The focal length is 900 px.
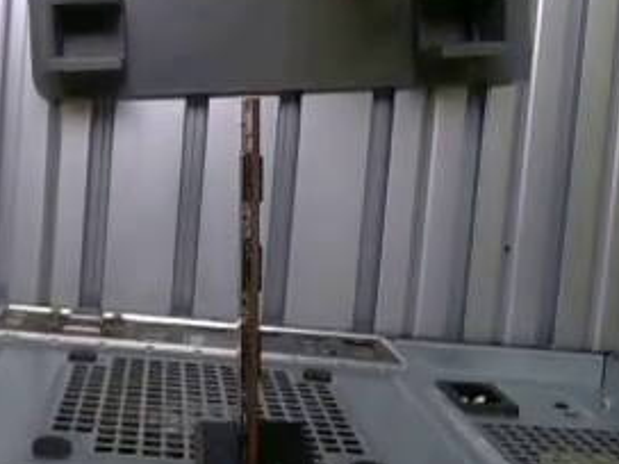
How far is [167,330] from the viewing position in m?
0.36

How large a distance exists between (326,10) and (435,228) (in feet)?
0.34

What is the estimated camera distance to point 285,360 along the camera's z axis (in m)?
0.34

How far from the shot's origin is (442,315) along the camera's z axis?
400 millimetres

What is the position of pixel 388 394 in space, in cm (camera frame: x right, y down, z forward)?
(2.5, 5.4, 31.3)

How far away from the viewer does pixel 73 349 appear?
0.31m

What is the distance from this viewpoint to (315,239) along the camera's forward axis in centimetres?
38.7

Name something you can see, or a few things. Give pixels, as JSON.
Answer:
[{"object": "ram", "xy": [251, 258]}]

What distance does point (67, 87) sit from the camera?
352 millimetres

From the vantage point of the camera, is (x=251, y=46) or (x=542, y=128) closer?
(x=251, y=46)

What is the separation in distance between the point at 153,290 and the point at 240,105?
86 millimetres

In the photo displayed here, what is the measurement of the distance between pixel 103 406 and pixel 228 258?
0.416ft

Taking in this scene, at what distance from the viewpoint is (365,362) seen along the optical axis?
34.4cm

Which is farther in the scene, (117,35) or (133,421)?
(117,35)

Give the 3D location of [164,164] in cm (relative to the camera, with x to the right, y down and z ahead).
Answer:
(-6.1, -2.8, 37.2)

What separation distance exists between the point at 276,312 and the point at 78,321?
86 mm

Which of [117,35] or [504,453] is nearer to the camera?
[504,453]

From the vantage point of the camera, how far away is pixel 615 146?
0.40 metres
